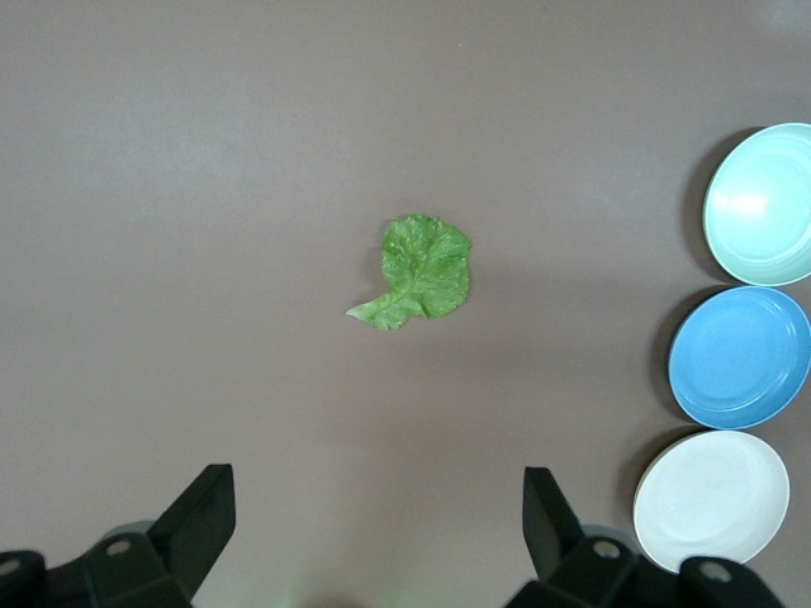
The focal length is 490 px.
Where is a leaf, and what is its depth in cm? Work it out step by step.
Position in the image: (426, 272)
Opposite edges: (396, 328), (445, 222)
Size in the image = √((445 − 396)² + (328 − 222)²) = 117 px
Actual size ≈ 14.4 cm
Depth = focal length × actual size ÷ size in the image = 490 × 14.4 ÷ 117 = 60.3 cm
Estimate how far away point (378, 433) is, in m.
0.653
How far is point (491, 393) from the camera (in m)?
0.653
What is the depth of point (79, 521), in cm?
64.7
